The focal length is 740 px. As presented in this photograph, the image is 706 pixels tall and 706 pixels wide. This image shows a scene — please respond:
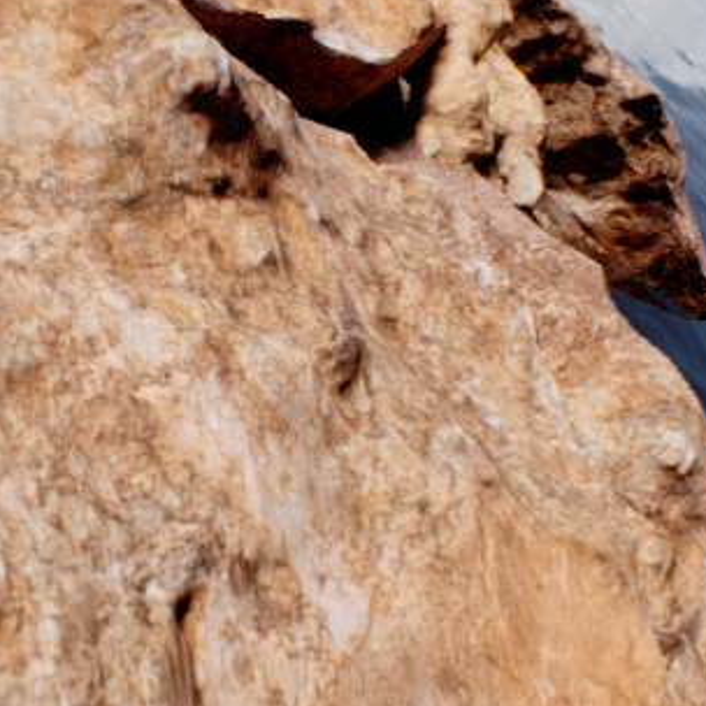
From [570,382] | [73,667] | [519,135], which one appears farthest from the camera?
[519,135]

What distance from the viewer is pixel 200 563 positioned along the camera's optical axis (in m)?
14.2

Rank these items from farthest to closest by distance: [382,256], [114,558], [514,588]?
1. [382,256]
2. [514,588]
3. [114,558]

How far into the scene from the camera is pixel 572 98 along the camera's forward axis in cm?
5792

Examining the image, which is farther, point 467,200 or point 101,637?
point 467,200

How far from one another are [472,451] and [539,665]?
5060 millimetres

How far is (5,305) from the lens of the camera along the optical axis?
14851mm

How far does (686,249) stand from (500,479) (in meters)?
49.9

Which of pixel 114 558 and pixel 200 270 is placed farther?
pixel 200 270

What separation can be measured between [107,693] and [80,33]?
55.5 feet

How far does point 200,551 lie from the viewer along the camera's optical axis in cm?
1427

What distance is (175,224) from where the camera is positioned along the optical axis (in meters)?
19.6

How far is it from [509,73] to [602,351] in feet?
65.5

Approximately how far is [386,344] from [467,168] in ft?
71.6

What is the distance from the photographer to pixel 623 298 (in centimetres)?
6032

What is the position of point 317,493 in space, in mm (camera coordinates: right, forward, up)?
(-928, 17575, -3117)

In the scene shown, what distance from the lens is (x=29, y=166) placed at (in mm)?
17125

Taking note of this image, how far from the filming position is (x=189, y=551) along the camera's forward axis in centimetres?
1409

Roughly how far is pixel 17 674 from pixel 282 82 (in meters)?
30.1

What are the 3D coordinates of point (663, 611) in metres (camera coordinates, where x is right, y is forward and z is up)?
(12.40, 33.88, -10.30)

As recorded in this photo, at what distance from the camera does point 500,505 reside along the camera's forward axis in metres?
20.2

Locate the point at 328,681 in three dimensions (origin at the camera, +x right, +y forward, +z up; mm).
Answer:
(-590, 15325, -6266)

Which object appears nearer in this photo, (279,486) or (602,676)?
(279,486)
